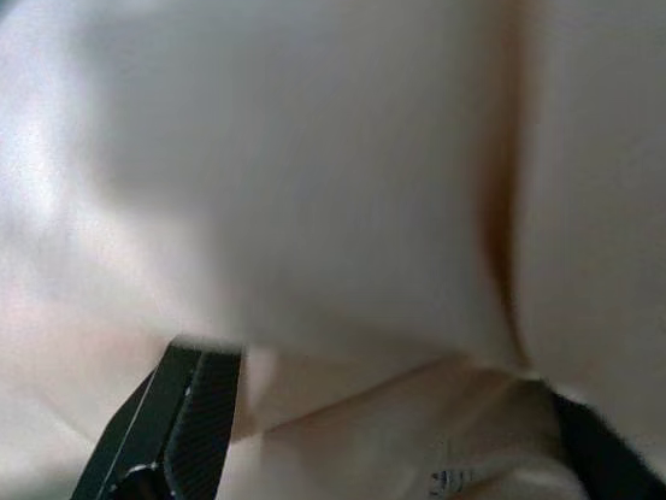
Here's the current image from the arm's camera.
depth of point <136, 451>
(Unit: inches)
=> About 2.8 inches.
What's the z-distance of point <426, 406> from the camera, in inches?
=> It's roughly 3.3 inches from the lens.
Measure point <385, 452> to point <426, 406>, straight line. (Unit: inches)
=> About 0.5 inches.
